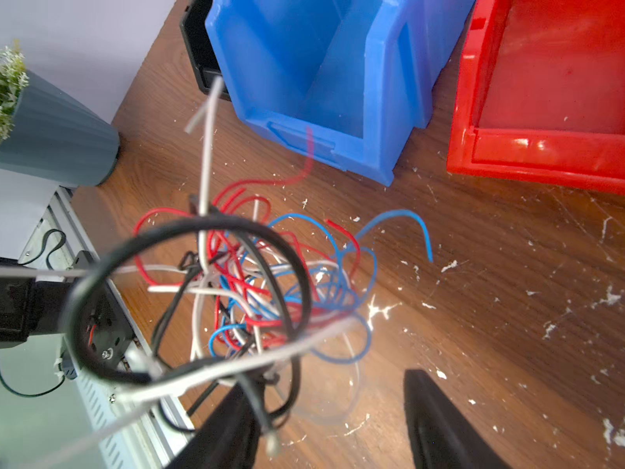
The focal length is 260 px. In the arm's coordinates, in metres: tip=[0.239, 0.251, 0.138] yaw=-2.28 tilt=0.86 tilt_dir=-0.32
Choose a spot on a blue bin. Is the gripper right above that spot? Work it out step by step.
Blue bin: pixel (335, 67)
Going straight down, the gripper lands at: (386, 355)
Gap right in the picture ≈ -0.036 m
Gap up in the picture ≈ 0.272 m
Picture right, in the arm's axes = (cos(yaw), sin(yaw)) = (cos(-2.28), sin(-2.28)) = (-0.651, -0.759)
Picture up, in the arm's axes = (-sin(yaw), cos(yaw)) = (0.759, -0.651)
Move = gap right × picture right + gap up × picture up = -0.036 × (-0.651, -0.759) + 0.272 × (0.759, -0.651) = (0.230, -0.150) m
Target = tip + move = (0.239, 0.251) + (0.230, -0.150) = (0.469, 0.101) m
Distance to move = √(0.230² + (-0.150)²) = 0.275 m
Lined up (within 0.02 m)? 0.275 ≥ 0.02, so no
